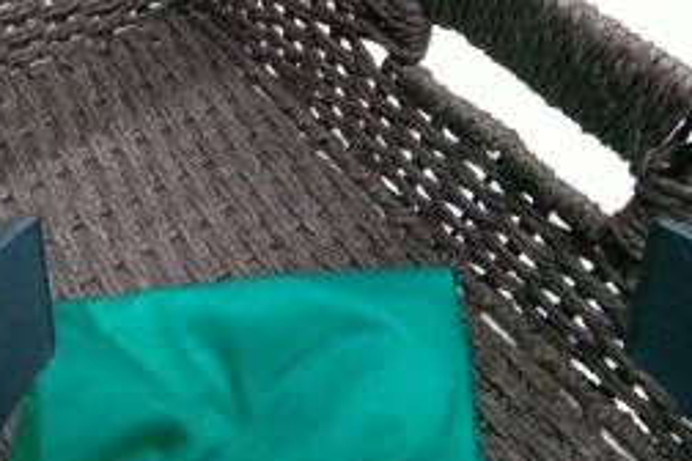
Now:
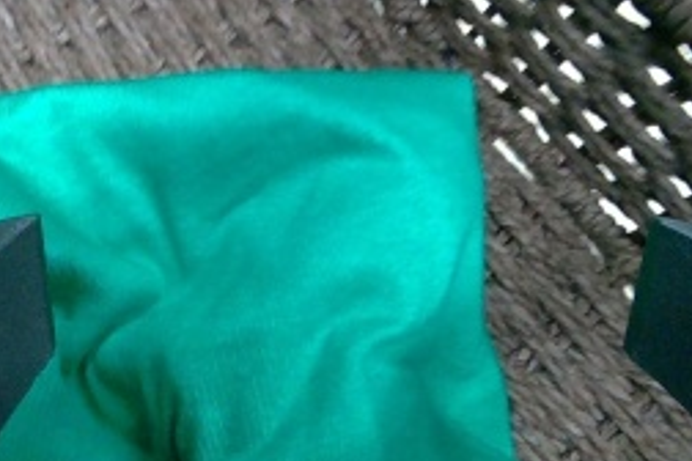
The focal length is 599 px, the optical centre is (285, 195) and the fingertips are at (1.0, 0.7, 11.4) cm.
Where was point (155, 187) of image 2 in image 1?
[225, 361]
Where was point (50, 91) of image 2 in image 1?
[152, 293]
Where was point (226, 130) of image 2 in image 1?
[276, 317]
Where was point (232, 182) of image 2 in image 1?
[281, 355]
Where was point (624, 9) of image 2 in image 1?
[553, 218]
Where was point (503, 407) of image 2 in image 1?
out of view
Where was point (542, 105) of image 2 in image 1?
[512, 286]
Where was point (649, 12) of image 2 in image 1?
[567, 221]
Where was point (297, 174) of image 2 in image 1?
[327, 347]
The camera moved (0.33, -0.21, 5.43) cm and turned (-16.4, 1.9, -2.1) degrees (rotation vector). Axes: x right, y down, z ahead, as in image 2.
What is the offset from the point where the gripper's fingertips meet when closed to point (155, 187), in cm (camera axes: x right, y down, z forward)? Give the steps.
Match in image 1: (225, 361)
Lens distortion: small
Corrected for the turn = (225, 361) rotated by (16.4, -1.9, 2.1) degrees = (204, 183)
Parallax in x = 204 - 155 = 49 px
Pixels from centre = 204 - 285 = -81 px
Depth = (focal length × move right - pixels from centre × move ahead) / parallax = (599 × 0.33 - (-81) × 5.43) / 49 = (197.67 - (-439.83)) / 49 = 637.5 / 49 = 13.0 cm
Right of the camera = (x - centre x) × depth / focal length = (155 - 285) × 13.0 / 599 = -2.8 cm
Down from the camera = (y - centre y) × depth / focal length = (187 - 195) × 13.0 / 599 = -0.2 cm
From the fingertips = (right, down, depth) - fingertips = (-2.8, -0.2, 13.0) - (1.0, 0.7, 11.4) = (-3.8, -0.9, 1.6) cm
Between the fingers? no
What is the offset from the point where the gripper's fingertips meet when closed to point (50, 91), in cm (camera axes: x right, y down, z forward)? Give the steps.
Match in image 1: (152, 293)
Lens distortion: small
Corrected for the turn = (152, 293) rotated by (16.4, -1.9, 2.1) degrees = (131, 115)
Parallax in x = 131 - 50 = 81 px
Pixels from centre = 131 - 285 = -154 px
Depth = (focal length × move right - pixels from centre × move ahead) / parallax = (599 × 0.33 - (-154) × 5.43) / 81 = (197.67 - (-836.22)) / 81 = 1033.89 / 81 = 12.8 cm
Right of the camera = (x - centre x) × depth / focal length = (50 - 285) × 12.8 / 599 = -5.0 cm
Down from the camera = (y - centre y) × depth / focal length = (91 - 195) × 12.8 / 599 = -2.2 cm
From the fingertips = (right, down, depth) - fingertips = (-5.0, -2.2, 12.8) - (1.0, 0.7, 11.4) = (-6.0, -2.9, 1.4) cm
Between the fingers? no
